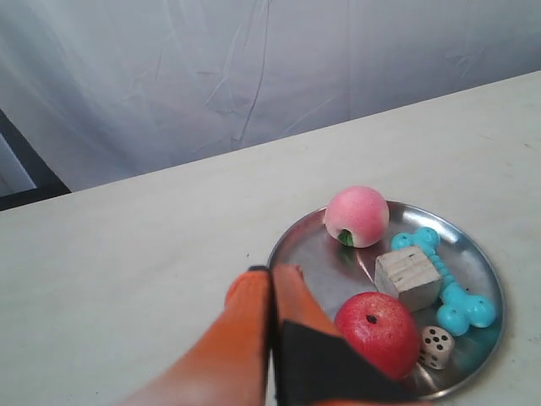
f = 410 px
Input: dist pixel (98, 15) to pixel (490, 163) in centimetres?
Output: 65.9 cm.
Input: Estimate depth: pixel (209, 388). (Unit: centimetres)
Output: 6.2 cm.
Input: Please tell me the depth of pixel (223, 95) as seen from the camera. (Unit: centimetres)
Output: 82.2 cm.
